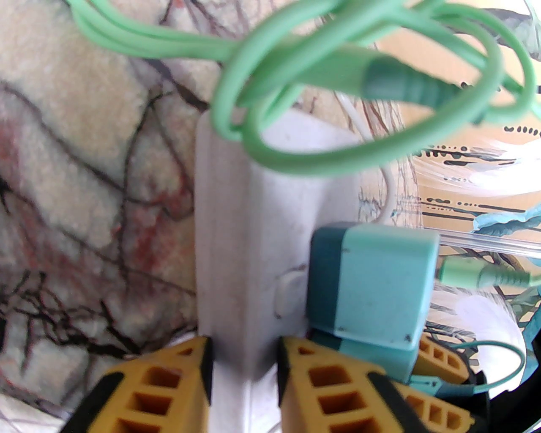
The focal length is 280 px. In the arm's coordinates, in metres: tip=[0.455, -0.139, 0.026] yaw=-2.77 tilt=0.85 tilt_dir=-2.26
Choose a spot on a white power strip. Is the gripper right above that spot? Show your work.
White power strip: at (258, 217)
Where the gripper would land: (231, 338)
Offset right in the image ≈ -0.002 m
Offset up in the image ≈ 0.045 m
Image right, in the arm's axes = (cos(yaw), sin(yaw)) = (cos(-2.77), sin(-2.77)) = (-0.932, -0.363)
Image up, in the arm's axes = (-sin(yaw), cos(yaw)) = (0.363, -0.932)
Move = offset right · image right + offset up · image up = -0.002 · (-0.932, -0.363) + 0.045 · (0.363, -0.932) = (0.018, -0.041) m
Goal = tip + move = (0.455, -0.139) + (0.018, -0.041) = (0.473, -0.180) m
Distance to move = √(0.018² + (-0.041)²) = 0.045 m
Lined up (within 0.02 m)? 0.045 ≥ 0.02, so no
